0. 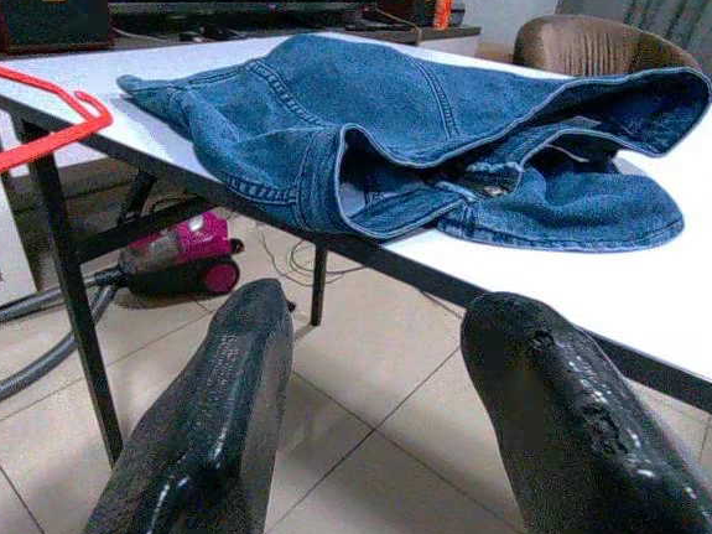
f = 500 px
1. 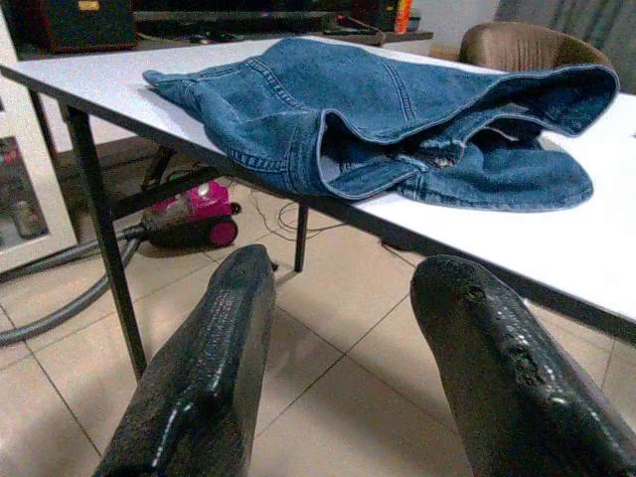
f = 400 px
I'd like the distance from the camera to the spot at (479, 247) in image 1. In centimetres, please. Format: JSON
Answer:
{"answer_cm": 24.7}
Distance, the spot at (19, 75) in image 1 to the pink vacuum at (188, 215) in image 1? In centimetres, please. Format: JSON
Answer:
{"answer_cm": 77.0}
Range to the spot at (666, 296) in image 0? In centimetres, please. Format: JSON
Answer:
{"answer_cm": 26.0}
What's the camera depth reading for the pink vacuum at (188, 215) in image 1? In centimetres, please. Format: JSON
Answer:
{"answer_cm": 125.5}
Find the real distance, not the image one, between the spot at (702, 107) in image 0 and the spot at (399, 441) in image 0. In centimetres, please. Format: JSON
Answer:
{"answer_cm": 79.3}
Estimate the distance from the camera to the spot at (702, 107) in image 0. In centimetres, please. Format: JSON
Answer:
{"answer_cm": 35.8}
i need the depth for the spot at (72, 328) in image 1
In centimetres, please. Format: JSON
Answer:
{"answer_cm": 101.9}
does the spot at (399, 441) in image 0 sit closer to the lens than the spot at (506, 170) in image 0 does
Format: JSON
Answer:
{"answer": false}
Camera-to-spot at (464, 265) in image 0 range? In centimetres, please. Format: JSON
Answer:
{"answer_cm": 26.2}
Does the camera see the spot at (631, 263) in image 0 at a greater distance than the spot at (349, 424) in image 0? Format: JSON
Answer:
{"answer": false}
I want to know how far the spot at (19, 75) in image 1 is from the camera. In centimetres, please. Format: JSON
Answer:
{"answer_cm": 49.9}
